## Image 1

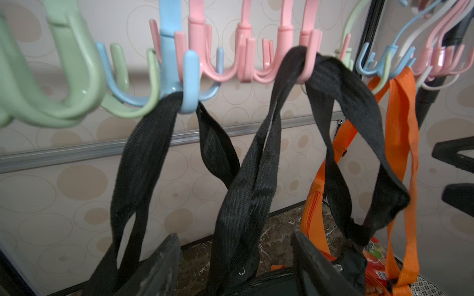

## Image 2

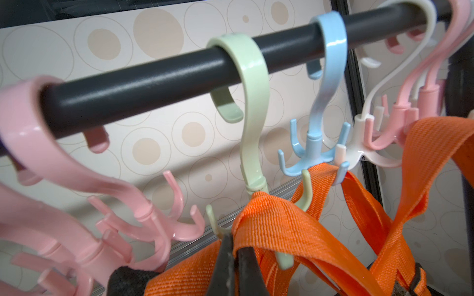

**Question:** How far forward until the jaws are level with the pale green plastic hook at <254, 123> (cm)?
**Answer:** Approximately 1.2 cm

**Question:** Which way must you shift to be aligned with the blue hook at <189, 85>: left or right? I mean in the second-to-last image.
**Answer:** Left

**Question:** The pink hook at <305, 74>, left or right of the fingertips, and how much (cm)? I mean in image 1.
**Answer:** Right 5.1 cm

